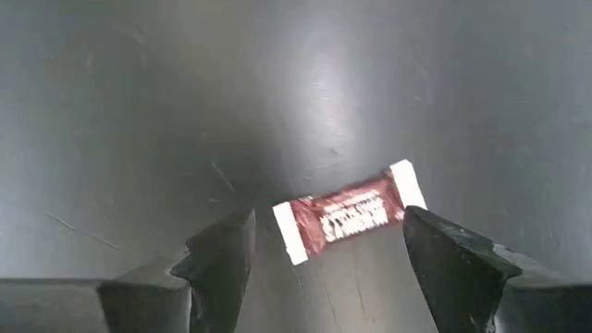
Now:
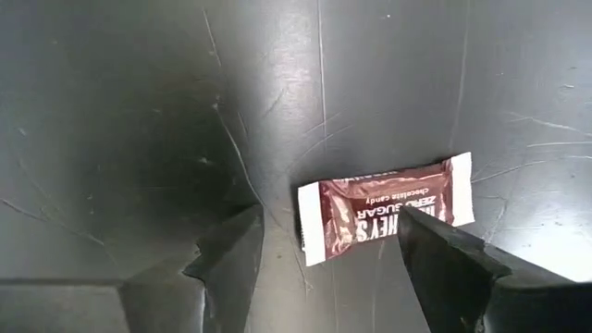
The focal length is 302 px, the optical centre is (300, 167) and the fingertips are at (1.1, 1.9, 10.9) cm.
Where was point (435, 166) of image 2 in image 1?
[377, 175]
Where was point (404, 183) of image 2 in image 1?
[356, 192]
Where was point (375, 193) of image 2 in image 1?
[333, 203]
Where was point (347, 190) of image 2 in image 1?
[311, 204]
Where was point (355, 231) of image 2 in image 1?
[324, 234]
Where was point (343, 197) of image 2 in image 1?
[310, 209]
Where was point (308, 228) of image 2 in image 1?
[286, 235]
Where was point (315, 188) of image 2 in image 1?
[287, 206]
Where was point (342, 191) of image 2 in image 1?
[308, 206]
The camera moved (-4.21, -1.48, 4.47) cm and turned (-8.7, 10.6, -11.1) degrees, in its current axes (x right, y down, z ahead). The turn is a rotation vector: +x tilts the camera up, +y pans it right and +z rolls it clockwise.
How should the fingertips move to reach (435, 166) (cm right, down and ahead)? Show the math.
In image 1: (377, 175)
Lens distortion: small
Without the rotation = (377, 175) rotated by (8.7, -10.6, 11.1) degrees = (321, 139)
Disparity in x = 321 - 435 = -114 px
Pixels from centre = 321 - 300 = 21 px
Depth = (focal length * move right - pixels from centre * move ahead) / disparity = (302 * (-4.21) - 21 * 4.47) / (-114) = (-1271.42 - 93.87) / (-114) = -1365.29 / (-114) = 12.0 cm
Right of the camera = (x - centre x) * depth / focal length = (435 - 300) * 12.0 / 302 = 5.4 cm
Down from the camera = (y - centre y) * depth / focal length = (166 - 167) * 12.0 / 302 = 0.0 cm
Offset = (right, down, depth) - fingertips = (5.4, 0.0, 12.0) - (1.1, 1.9, 10.9) = (4.3, -1.9, 1.1) cm
Would the fingertips close on that exact spot? no
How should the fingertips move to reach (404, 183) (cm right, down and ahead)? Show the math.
In image 1: (356, 192)
Lens distortion: small
Without the rotation = (356, 192) rotated by (8.7, -10.6, 11.1) degrees = (298, 151)
Disparity in x = 298 - 404 = -106 px
Pixels from centre = 298 - 300 = -2 px
Depth = (focal length * move right - pixels from centre * move ahead) / disparity = (302 * (-4.21) - (-2) * 4.47) / (-106) = (-1271.42 - (-8.94)) / (-106) = -1262.48 / (-106) = 11.9 cm
Right of the camera = (x - centre x) * depth / focal length = (404 - 300) * 11.9 / 302 = 4.1 cm
Down from the camera = (y - centre y) * depth / focal length = (183 - 167) * 11.9 / 302 = 0.6 cm
Offset = (right, down, depth) - fingertips = (4.1, 0.6, 11.9) - (1.1, 1.9, 10.9) = (3.0, -1.3, 1.0) cm
Would the fingertips close on that exact spot? maybe
